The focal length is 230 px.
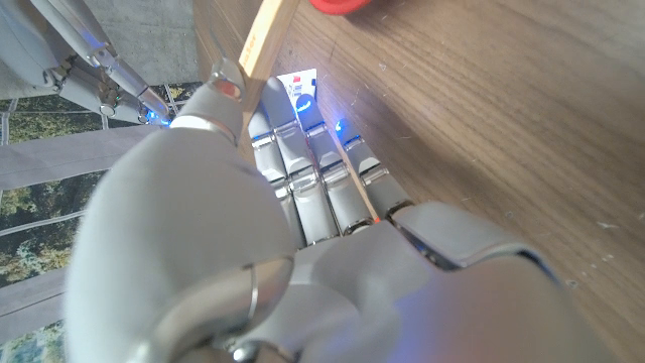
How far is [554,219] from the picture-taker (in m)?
0.134

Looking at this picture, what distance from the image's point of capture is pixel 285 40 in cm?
33.3

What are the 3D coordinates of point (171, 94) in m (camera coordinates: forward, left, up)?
(0.848, 0.547, 0.319)

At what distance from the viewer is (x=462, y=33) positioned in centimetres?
15.1

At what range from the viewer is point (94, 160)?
1.963 ft

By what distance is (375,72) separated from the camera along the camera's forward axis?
21.4cm

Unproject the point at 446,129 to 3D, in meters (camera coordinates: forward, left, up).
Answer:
(0.173, -0.099, 0.040)

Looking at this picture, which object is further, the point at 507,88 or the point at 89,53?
the point at 89,53

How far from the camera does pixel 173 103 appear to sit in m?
0.827

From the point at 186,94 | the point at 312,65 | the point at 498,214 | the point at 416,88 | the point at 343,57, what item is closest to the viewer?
the point at 498,214

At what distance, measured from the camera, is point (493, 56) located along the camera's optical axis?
140 mm

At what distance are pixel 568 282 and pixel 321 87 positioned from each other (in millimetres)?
268

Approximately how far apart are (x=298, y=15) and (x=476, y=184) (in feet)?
0.911

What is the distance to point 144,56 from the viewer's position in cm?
78.5

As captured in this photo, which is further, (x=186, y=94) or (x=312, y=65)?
(x=186, y=94)

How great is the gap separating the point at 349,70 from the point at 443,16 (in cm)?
10.0

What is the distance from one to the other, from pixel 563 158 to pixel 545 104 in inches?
1.16

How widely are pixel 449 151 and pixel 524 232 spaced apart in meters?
0.067

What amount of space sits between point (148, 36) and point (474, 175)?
1.009 metres

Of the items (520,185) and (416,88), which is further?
(416,88)

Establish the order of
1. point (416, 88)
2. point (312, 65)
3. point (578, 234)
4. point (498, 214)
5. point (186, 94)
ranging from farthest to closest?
point (186, 94)
point (312, 65)
point (416, 88)
point (498, 214)
point (578, 234)

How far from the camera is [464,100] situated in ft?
0.520

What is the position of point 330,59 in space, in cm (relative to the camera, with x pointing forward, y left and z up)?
(26.2, -1.5, 13.5)
